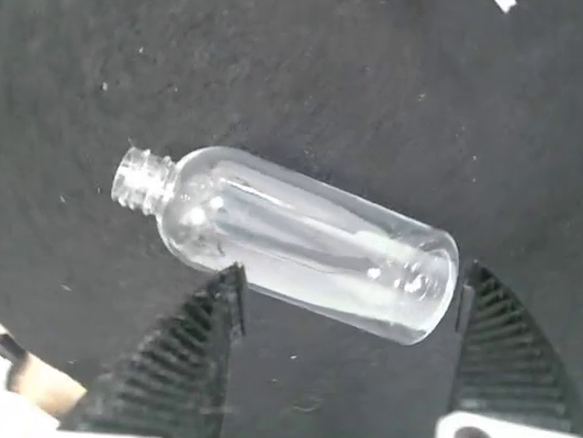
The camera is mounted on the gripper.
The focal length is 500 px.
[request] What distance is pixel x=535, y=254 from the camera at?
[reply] From the lens, pixel x=535, y=254 is about 0.190 m away.
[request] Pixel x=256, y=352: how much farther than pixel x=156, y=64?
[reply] The distance from the camera to pixel x=256, y=352 exceeds that to pixel x=156, y=64 by 0.048 m.
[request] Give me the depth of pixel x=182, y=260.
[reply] From the viewpoint of this photo, pixel x=182, y=260 is 0.191 m away.
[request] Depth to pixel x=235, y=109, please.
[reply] The z-distance from the camera to pixel x=235, y=109 is 0.168 m.
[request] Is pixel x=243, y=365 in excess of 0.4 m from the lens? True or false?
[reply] false
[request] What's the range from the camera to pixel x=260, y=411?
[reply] The distance between the lens and pixel x=260, y=411 is 0.225 m.
